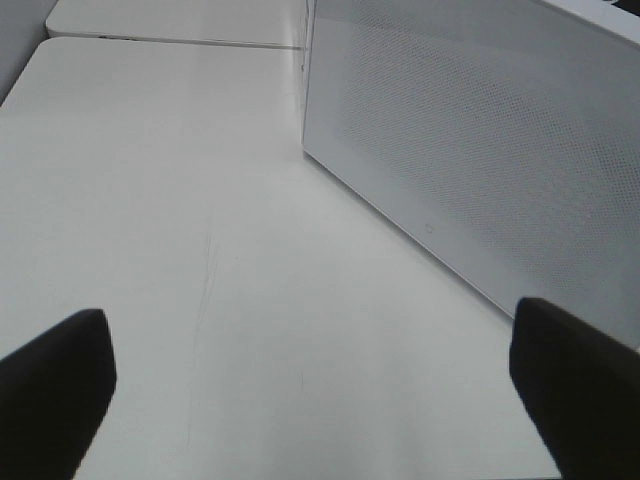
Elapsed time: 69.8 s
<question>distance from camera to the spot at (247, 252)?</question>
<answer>approximately 45.6 cm</answer>
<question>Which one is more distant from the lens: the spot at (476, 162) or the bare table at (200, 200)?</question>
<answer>the bare table at (200, 200)</answer>
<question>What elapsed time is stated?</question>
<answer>69.8 s</answer>
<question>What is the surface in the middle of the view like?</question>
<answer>It is a plain, pale, smooth surface with a few faint marks.</answer>
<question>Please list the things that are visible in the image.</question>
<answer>A pale surface, a grey mesh-like panel and two dark gripper fingers.</answer>
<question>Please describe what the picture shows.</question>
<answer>The picture shows a pale, empty surface with a grey, finely textured panel at the upper right and two dark gripper fingers at the lower corners.</answer>
